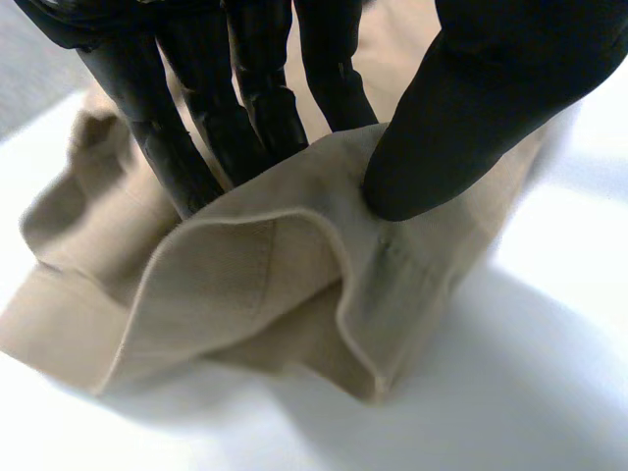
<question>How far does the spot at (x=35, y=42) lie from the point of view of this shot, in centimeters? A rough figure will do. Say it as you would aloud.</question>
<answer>Sixty-four centimetres</answer>
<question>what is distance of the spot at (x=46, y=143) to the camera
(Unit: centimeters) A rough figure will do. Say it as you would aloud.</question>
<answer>Fifty-nine centimetres</answer>
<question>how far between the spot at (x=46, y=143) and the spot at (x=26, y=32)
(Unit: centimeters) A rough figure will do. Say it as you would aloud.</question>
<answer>Twenty centimetres</answer>
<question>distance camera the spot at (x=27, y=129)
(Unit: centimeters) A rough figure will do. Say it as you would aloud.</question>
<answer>Sixty-six centimetres</answer>
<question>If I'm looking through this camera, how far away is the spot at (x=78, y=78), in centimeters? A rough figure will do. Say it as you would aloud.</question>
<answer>Sixty-nine centimetres</answer>
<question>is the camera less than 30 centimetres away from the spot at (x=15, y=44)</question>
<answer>No</answer>
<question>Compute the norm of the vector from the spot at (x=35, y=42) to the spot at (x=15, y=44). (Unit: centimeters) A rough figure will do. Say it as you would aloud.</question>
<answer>Three centimetres</answer>
